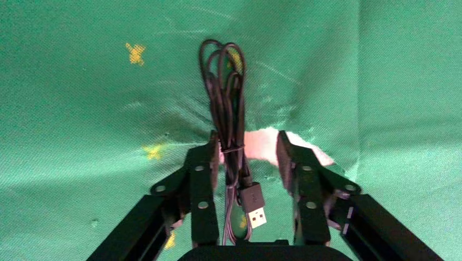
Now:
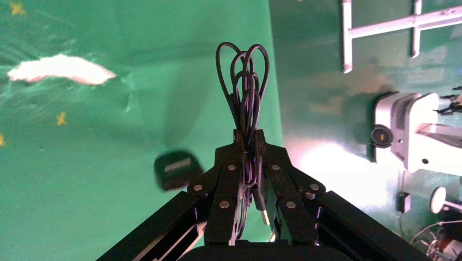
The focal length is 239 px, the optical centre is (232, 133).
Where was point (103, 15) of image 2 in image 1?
[342, 69]
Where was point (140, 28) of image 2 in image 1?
[389, 91]
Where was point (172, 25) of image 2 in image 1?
[438, 86]
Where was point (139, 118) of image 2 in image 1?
hidden
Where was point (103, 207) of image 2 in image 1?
out of view
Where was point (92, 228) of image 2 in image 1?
out of view
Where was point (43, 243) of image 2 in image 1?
out of view
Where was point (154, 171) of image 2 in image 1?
out of view
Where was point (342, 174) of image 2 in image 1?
out of view
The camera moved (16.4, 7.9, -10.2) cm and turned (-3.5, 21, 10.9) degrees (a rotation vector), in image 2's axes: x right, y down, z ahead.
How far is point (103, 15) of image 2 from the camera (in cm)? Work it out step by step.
Match in image 1: (342, 69)
Lens distortion: small
Without the rotation = (342, 69) rotated by (3.5, -21, -10.9) degrees = (235, 49)
Parallax in x = 235 - 103 = 132 px
Pixels from centre = 235 - 232 = 3 px
Depth = (focal length * move right - pixels from centre * move ahead) / parallax = (239 * 16.4 - 3 * (-10.2)) / 132 = (3919.6 - (-30.6)) / 132 = 3950.2 / 132 = 29.9 cm
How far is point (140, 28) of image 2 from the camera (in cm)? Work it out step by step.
Match in image 1: (389, 91)
Lens distortion: small
Without the rotation = (389, 91) rotated by (3.5, -21, -10.9) degrees = (276, 65)
Parallax in x = 276 - 140 = 136 px
Pixels from centre = 276 - 232 = 44 px
Depth = (focal length * move right - pixels from centre * move ahead) / parallax = (239 * 16.4 - 44 * (-10.2)) / 136 = (3919.6 - (-448.8)) / 136 = 4368.4 / 136 = 32.1 cm
